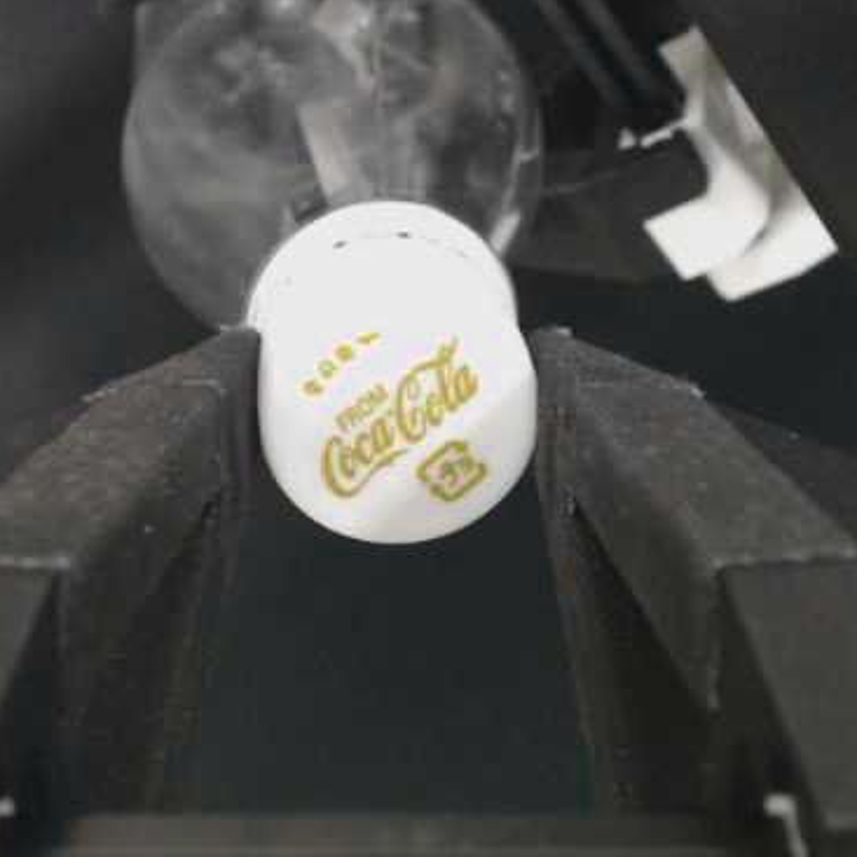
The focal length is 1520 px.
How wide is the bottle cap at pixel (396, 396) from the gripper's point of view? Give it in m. around 0.027 metres
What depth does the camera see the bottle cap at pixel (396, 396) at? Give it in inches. around 6.1 inches
